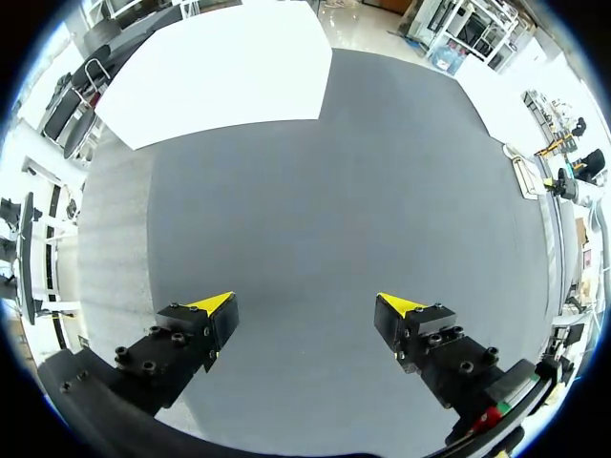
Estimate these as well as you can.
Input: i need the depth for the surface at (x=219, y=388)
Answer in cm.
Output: 21.4 centimeters
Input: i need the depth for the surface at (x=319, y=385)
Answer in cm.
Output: 22.9 centimeters
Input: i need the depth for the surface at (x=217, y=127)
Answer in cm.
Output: 29.6 centimeters
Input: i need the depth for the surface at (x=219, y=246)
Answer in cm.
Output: 26.2 centimeters
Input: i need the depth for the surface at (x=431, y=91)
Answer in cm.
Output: 39.1 centimeters
